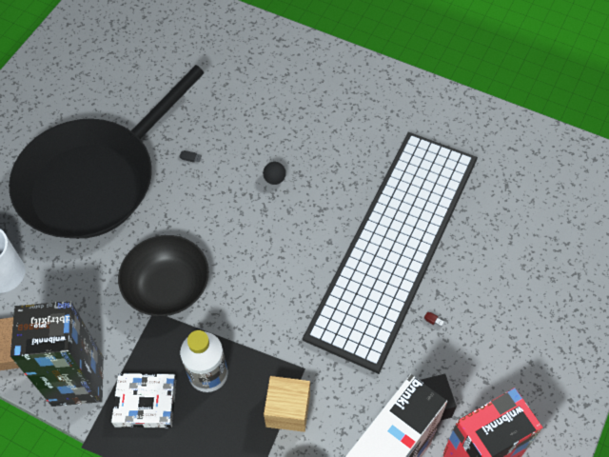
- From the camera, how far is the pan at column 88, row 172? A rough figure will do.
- Around 1.5 m
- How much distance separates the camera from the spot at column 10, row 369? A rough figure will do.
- Around 1.3 m
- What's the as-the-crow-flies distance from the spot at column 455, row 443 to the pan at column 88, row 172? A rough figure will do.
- Around 0.8 m
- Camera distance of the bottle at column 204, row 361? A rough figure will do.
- Around 1.2 m
